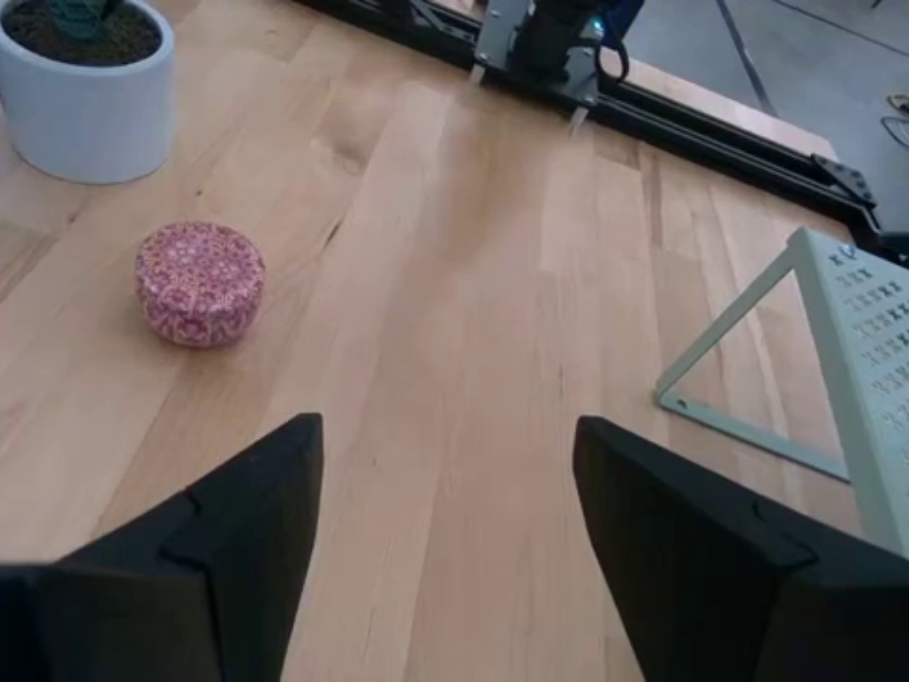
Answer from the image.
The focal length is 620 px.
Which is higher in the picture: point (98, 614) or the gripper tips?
the gripper tips
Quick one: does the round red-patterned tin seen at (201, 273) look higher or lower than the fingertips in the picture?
higher
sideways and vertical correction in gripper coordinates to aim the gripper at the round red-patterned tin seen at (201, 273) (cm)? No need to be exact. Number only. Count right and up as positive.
(-11, -2)
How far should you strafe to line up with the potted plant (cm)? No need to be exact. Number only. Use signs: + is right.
-18
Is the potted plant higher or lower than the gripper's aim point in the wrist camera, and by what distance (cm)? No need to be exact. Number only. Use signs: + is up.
8
